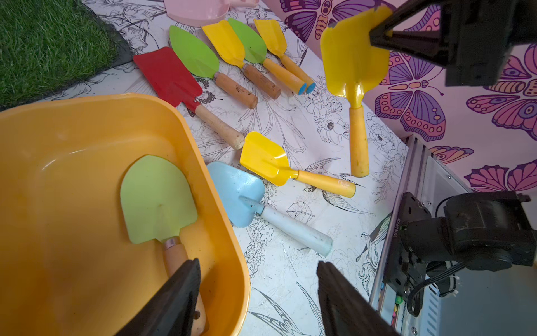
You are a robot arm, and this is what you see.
Lining my fingers up with the red spade at column 167, row 75 takes a sideways move of 13.9cm left.
Pointing the fingers straight at the storage box at column 72, row 121 calls for a shift of 18.5cm left and 3.9cm up.
Taken left-right from the claw, the yellow scoop at column 266, row 158 is located 1.0cm right.
The storage box at column 72, row 121 lies ahead of the gripper tips, along the gripper axis, by 12.2cm.
For a straight-on approach to the yellow shovel at column 353, row 58, shift the end effector 10.4cm right and 9.2cm up.
With respect to the gripper tips, the lateral displacement of the blue trowel at column 235, row 195 is 3.4cm left.
